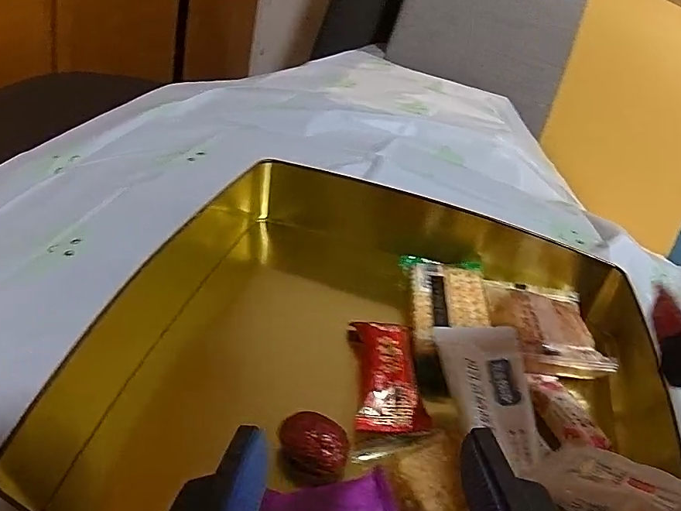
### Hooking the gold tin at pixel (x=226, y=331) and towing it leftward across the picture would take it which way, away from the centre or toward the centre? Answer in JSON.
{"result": "away from the centre"}

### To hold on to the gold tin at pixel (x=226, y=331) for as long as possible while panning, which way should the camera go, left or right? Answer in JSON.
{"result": "left"}

